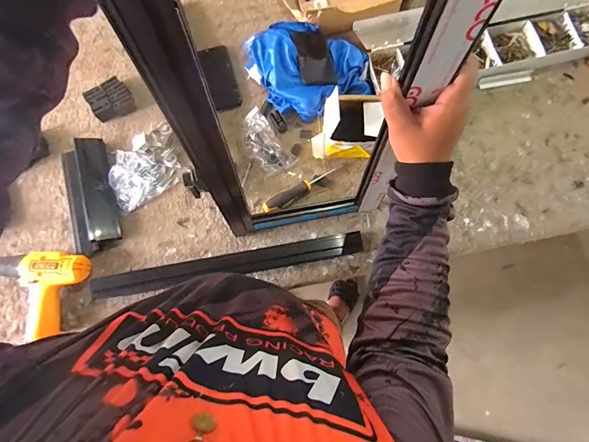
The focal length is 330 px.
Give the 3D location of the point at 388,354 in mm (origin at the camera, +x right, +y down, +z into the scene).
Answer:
(105, 149, 367)

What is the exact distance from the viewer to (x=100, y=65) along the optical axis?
0.80m

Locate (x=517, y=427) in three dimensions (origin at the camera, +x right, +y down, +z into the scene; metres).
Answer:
(0.910, 0.841, 1.343)

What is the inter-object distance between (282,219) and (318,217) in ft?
0.26

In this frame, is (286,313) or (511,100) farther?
(511,100)

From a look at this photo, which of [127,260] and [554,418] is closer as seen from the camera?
[127,260]

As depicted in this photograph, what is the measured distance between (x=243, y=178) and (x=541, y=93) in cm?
71.0

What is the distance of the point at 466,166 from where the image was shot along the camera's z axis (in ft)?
2.38

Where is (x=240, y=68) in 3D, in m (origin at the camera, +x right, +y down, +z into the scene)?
(-0.131, -0.370, 0.798)

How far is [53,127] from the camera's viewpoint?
2.493ft

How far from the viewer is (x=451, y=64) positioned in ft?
0.98

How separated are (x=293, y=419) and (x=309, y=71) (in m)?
0.82

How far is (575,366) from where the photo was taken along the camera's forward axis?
1389 mm

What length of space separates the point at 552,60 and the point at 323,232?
64.8 centimetres

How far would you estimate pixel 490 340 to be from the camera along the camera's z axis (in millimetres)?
1445

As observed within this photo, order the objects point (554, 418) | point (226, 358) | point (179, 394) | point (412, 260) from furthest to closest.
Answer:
point (554, 418) → point (412, 260) → point (226, 358) → point (179, 394)

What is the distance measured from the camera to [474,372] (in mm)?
1437

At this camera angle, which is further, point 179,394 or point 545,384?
point 545,384

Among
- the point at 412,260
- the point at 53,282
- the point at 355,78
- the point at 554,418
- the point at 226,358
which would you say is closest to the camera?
the point at 226,358

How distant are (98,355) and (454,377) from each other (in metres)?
1.60

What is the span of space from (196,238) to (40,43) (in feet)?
1.90

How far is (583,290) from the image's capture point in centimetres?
139.4

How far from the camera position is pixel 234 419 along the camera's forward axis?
22.7 centimetres
